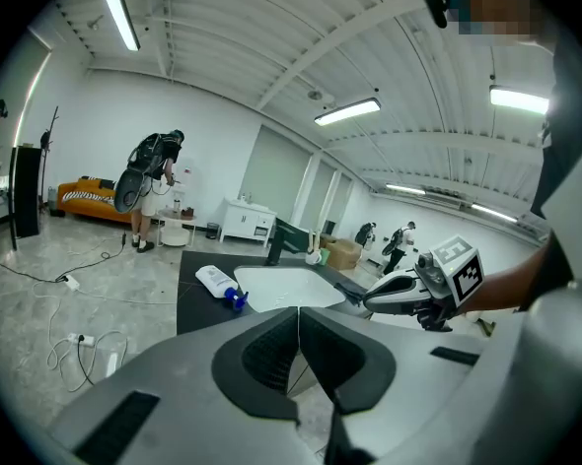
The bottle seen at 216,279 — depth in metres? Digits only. 0.37
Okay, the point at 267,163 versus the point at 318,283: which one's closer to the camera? point at 318,283
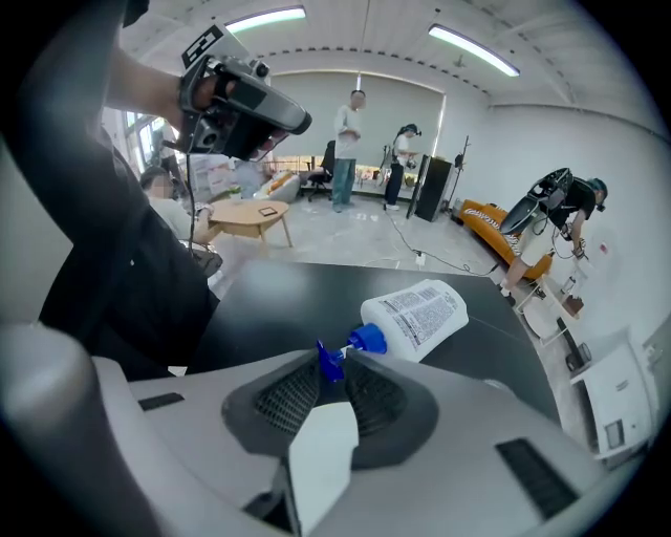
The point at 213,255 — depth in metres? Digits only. 1.24
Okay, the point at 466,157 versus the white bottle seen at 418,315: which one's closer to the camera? white bottle seen at 418,315
